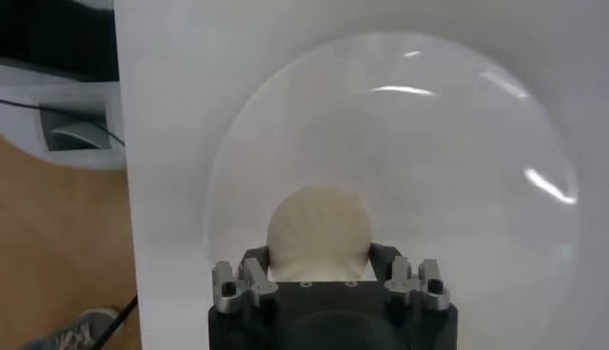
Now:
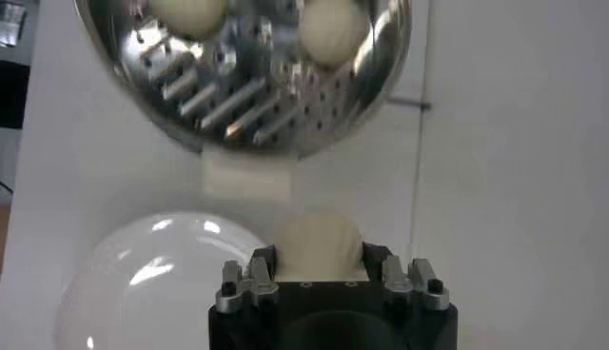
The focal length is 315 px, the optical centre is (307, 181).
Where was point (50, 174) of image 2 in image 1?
[158, 23]
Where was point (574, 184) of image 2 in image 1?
out of view
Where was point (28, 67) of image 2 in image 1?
[115, 11]
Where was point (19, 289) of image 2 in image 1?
[153, 197]
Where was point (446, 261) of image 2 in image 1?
out of view
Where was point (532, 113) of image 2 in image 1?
out of view
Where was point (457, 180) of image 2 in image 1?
out of view
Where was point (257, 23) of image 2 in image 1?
out of view
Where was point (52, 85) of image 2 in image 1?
out of view
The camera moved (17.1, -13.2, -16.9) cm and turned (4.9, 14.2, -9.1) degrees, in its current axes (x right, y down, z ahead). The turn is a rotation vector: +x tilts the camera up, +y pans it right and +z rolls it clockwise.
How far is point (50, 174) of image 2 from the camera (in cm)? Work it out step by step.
In image 1: (158, 23)
Lens distortion: small
Without the rotation = (158, 23) rotated by (-4.9, -14.2, 9.1) degrees = (88, 4)
Shift in y = 4 - 174 = -170 px
Pixels from centre = 4 - 181 = -177 px
Depth = (focal length * move down - pixels from centre * move ahead) / shift = (315 * (-13.2) - (-177) * (-16.9)) / (-170) = (-4158 - 2991.3) / (-170) = -7149.3 / (-170) = 42.1 cm
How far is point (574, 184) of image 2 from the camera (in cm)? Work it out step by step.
In image 1: out of view, so can't triangulate
Depth: about 61.8 cm
